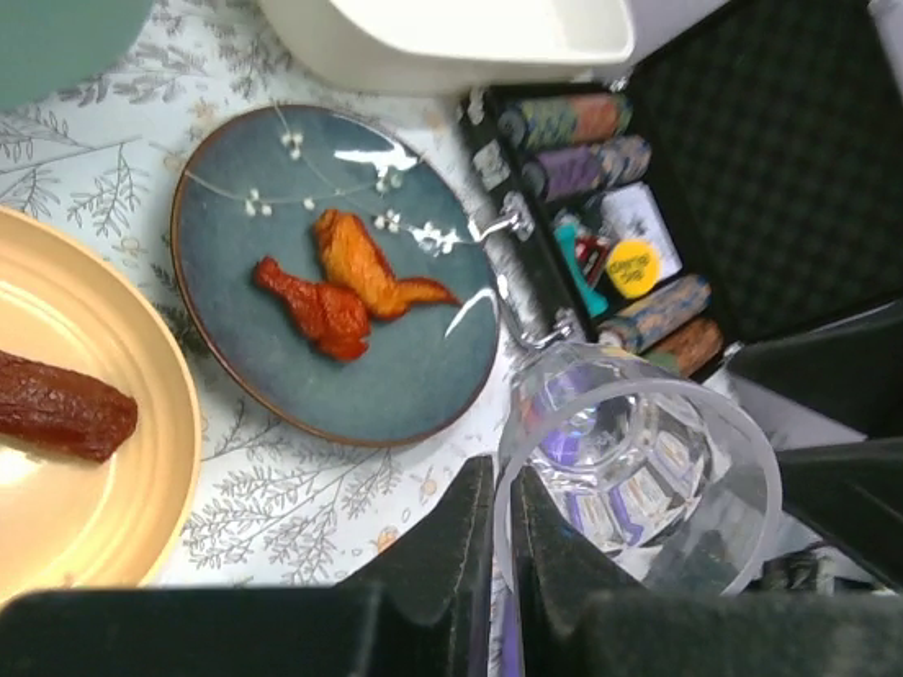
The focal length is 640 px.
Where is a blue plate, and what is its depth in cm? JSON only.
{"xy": [251, 197], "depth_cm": 35.8}
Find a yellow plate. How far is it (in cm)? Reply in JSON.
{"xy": [80, 524], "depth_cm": 27.6}
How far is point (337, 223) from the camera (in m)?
0.373
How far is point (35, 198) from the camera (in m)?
0.297
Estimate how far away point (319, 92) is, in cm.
42.2
